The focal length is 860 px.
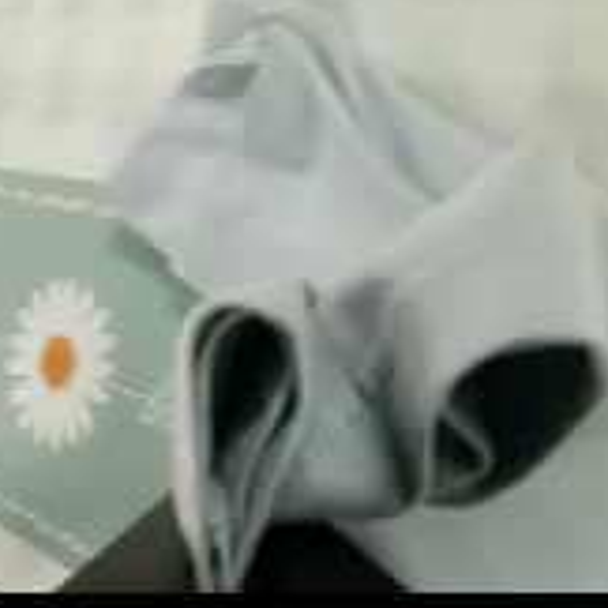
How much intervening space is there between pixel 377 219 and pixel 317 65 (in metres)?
0.10

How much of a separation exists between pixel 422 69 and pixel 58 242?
0.998 feet

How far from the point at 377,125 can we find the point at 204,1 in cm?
17.4

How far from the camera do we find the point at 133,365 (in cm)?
56.4

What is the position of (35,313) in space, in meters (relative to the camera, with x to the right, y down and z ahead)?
(-0.202, 0.007, 0.633)

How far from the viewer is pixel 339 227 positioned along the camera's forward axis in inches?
18.06

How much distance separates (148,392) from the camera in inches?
21.72

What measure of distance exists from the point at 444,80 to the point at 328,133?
0.219 feet

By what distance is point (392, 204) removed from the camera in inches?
17.67

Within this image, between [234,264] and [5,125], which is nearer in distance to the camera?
[234,264]

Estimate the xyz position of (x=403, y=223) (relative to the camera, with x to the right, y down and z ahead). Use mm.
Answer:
(49, -40, 440)

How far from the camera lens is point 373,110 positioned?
469mm

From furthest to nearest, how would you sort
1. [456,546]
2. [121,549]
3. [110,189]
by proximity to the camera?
1. [110,189]
2. [456,546]
3. [121,549]

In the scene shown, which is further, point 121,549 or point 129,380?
point 129,380

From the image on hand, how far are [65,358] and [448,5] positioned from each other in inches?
13.63

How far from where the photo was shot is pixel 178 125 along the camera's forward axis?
1.779ft

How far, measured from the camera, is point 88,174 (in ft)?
2.02

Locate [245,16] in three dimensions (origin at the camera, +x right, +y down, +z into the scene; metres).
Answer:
(-0.036, -0.175, 0.528)

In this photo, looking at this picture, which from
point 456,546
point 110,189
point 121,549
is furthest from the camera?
point 110,189

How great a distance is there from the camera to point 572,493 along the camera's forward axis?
39.3cm

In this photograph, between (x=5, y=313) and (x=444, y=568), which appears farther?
(x=5, y=313)

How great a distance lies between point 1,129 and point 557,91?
0.45 metres

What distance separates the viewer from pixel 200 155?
0.53 metres
